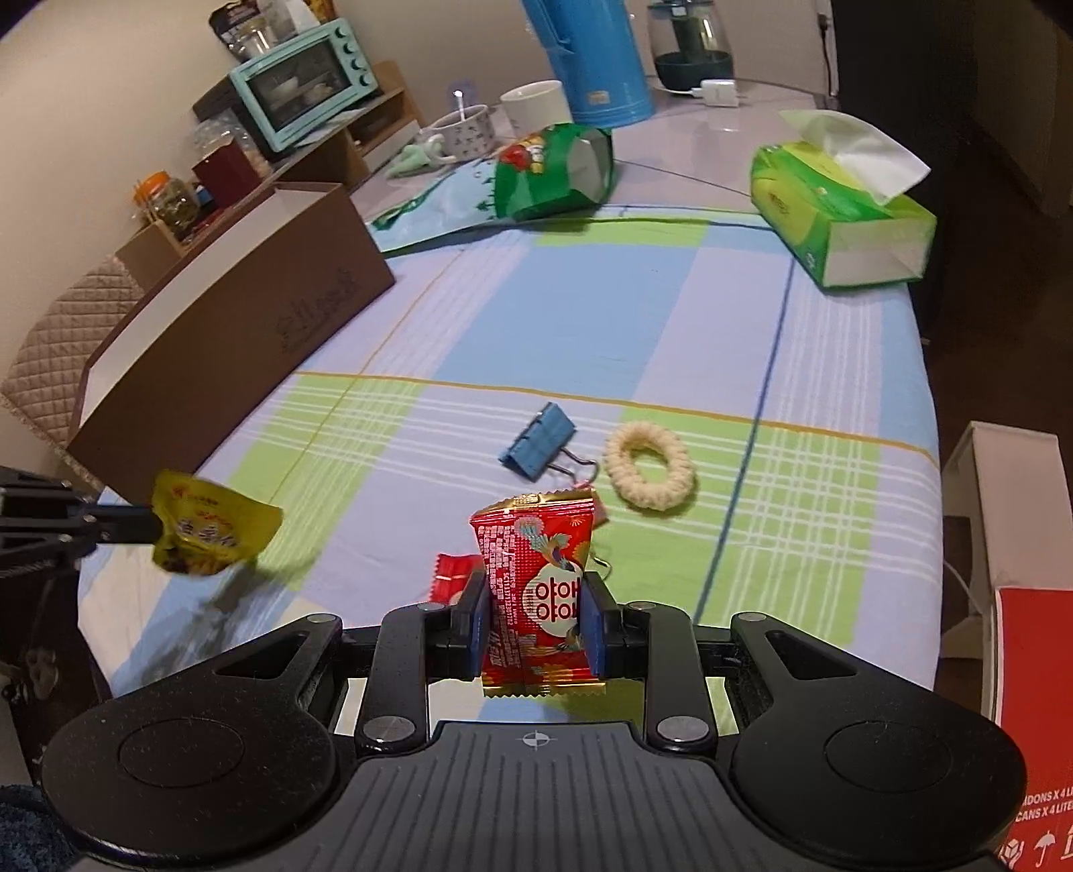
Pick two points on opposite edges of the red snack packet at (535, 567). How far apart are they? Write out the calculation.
Real size ≈ 5.9 cm
Endpoints: (530, 494), (545, 693)
Size in the image = √((545 - 530)² + (693 - 494)²) = 200 px
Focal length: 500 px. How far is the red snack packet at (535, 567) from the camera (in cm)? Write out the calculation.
Distance from the camera = focal length · real size / size in the image = 500 · 5.9 / 200 = 14.8 cm
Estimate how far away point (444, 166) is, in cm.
64.8
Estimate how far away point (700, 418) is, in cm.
27.1
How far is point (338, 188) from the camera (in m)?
0.37
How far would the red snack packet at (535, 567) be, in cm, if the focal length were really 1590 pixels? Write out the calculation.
Distance from the camera = focal length · real size / size in the image = 1590 · 5.9 / 200 = 46.9 cm
